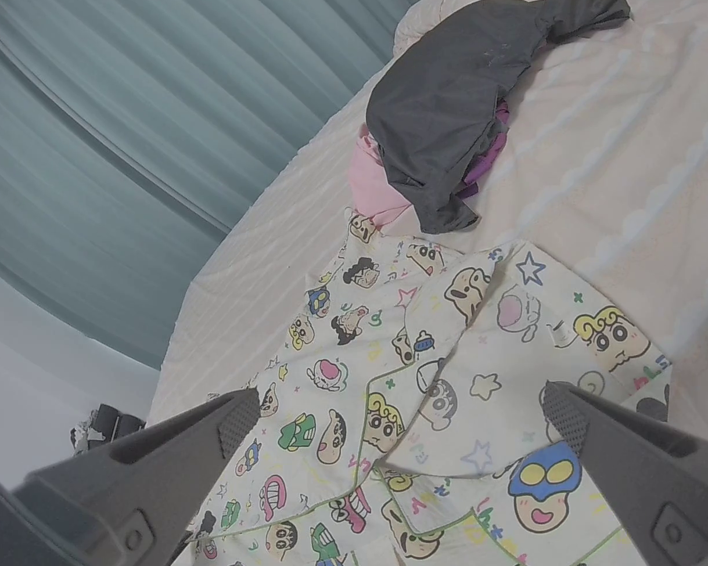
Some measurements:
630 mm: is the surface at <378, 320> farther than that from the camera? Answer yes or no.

no

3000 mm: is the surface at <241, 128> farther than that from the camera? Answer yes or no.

no

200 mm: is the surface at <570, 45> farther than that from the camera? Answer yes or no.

yes

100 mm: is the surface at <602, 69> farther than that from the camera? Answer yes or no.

yes

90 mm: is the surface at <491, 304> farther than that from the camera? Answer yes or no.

yes

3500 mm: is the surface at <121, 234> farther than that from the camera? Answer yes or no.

no

